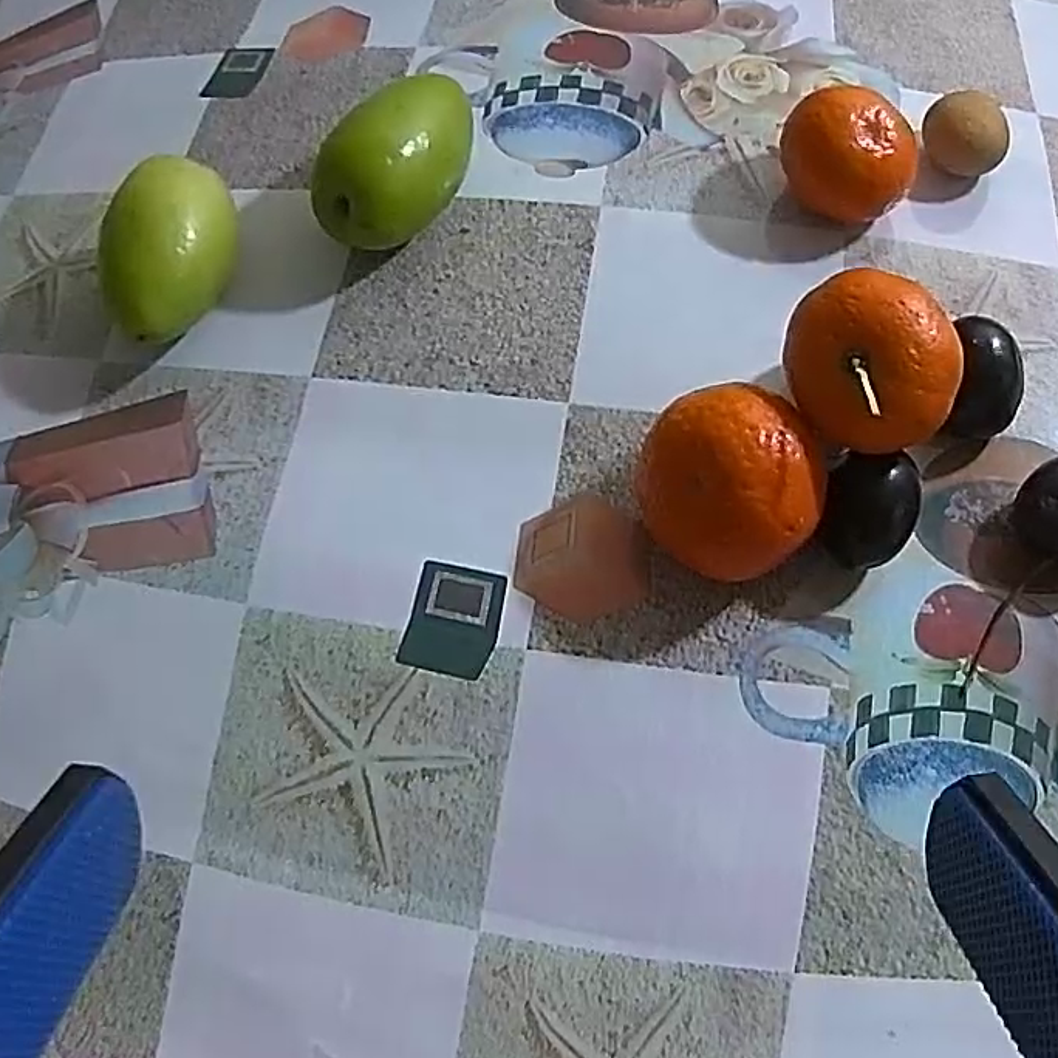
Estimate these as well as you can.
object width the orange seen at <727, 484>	0.038 meters
